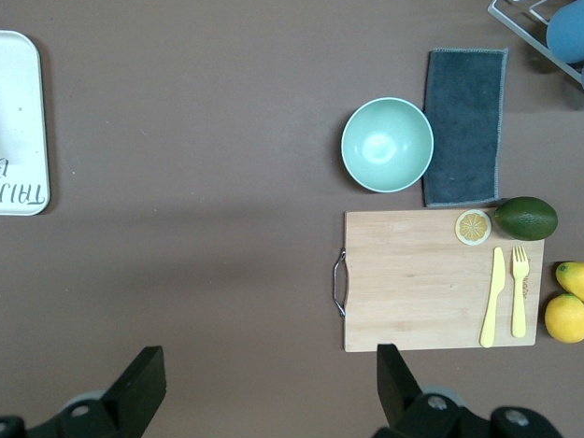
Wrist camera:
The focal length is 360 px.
Operator: Quick one: depth of the spot at pixel (288, 387)?
A) 0.410 m B) 0.617 m
Robot: B) 0.617 m
Operator: How much larger is the depth of the spot at pixel (54, 143) than that of the spot at pixel (146, 418)?
A) 0.418 m B) 0.249 m C) 0.701 m
Robot: A) 0.418 m
Operator: how far apart the spot at pixel (477, 156) and the spot at pixel (146, 418)
A) 1.142 m B) 0.581 m
Robot: B) 0.581 m
Operator: Estimate the camera's range to the spot at pixel (245, 176).
A) 0.563 m B) 0.909 m
Robot: A) 0.563 m
Operator: Quick one: depth of the spot at pixel (450, 45)?
A) 0.329 m B) 0.543 m
Robot: B) 0.543 m
